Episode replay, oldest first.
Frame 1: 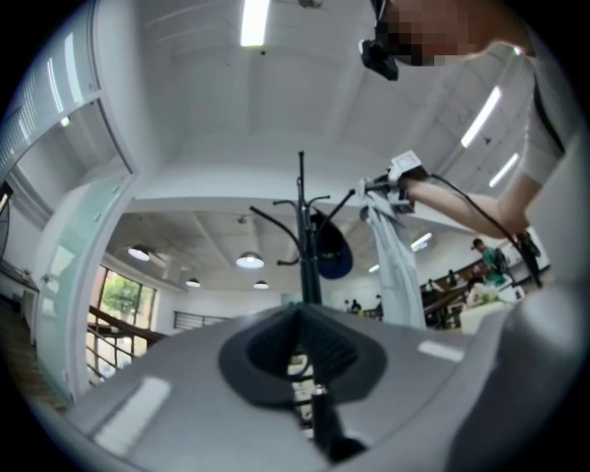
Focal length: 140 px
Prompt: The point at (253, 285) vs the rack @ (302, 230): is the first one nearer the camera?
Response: No

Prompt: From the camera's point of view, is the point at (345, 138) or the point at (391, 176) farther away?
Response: point at (345, 138)

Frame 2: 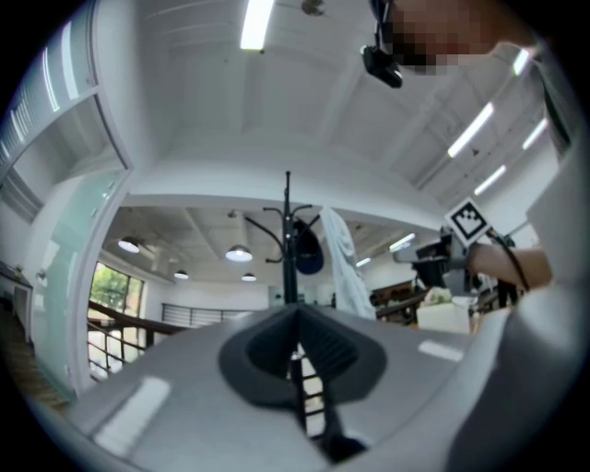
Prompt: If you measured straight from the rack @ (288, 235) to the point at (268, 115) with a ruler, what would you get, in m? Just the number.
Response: 2.28

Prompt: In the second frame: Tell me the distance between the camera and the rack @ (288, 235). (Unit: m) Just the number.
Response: 0.59

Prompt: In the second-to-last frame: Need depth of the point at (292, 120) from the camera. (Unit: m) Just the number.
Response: 1.83

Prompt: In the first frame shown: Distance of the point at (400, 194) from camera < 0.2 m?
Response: No

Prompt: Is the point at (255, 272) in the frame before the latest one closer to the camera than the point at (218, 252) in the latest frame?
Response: No

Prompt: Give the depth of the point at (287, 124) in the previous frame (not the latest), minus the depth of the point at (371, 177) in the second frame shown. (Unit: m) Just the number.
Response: -0.31

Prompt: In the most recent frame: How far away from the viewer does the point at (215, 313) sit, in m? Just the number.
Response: 4.73

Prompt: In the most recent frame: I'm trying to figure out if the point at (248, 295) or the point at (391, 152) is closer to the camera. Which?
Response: point at (391, 152)

